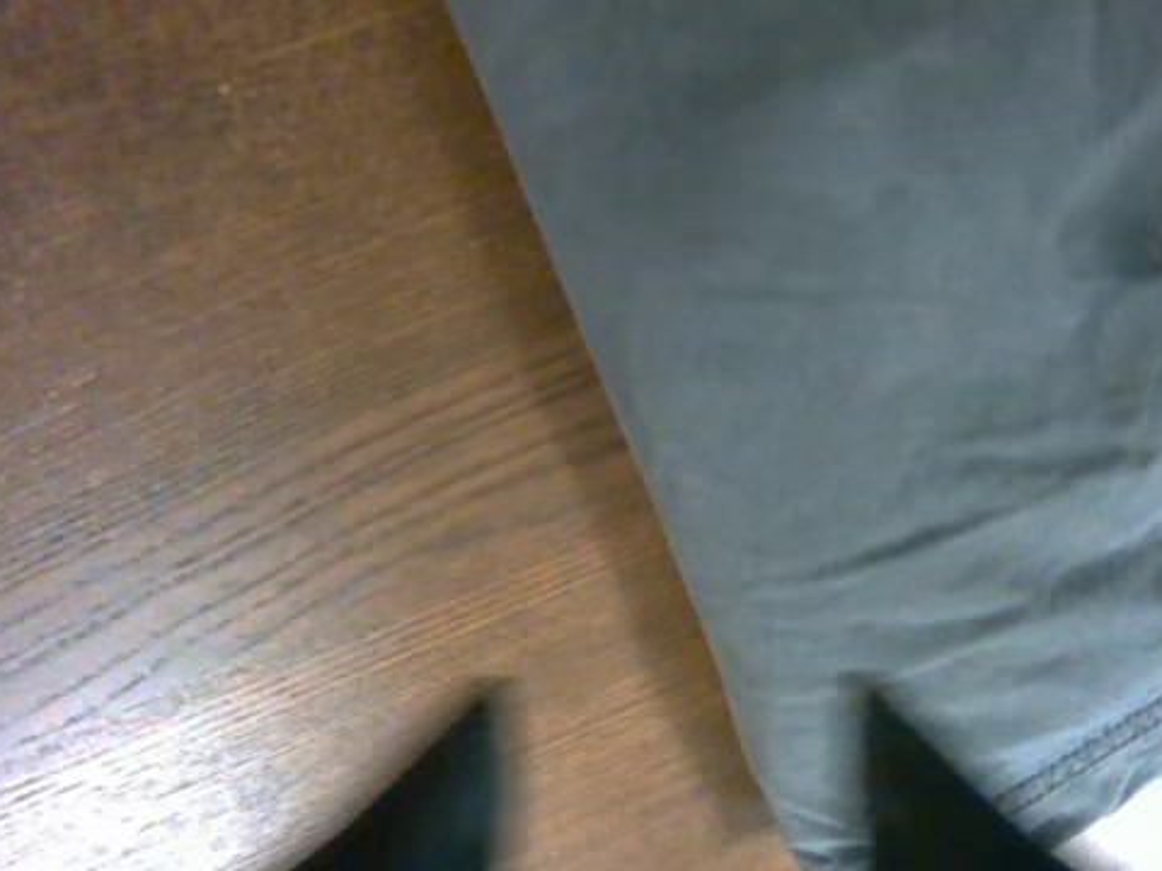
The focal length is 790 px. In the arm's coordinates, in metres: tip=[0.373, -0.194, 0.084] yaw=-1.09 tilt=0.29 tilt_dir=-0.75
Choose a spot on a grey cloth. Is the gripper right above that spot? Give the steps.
Grey cloth: at (1008, 255)
Spot straight below the gripper: (571, 439)
Gap right in the picture ≈ 0.104 m
Gap up in the picture ≈ 0.040 m
Picture right, in the arm's axes = (cos(yaw), sin(yaw)) = (cos(-1.09), sin(-1.09)) = (0.462, -0.887)
Picture up, in the arm's axes = (-sin(yaw), cos(yaw)) = (0.887, 0.462)
Move = gap right · picture right + gap up · picture up = 0.104 · (0.462, -0.887) + 0.040 · (0.887, 0.462) = (0.084, -0.074) m
Goal = tip + move = (0.373, -0.194) + (0.084, -0.074) = (0.457, -0.268) m
Distance to move = √(0.084² + (-0.074)²) = 0.112 m
Lined up (within 0.02 m)? 0.112 ≥ 0.02, so no
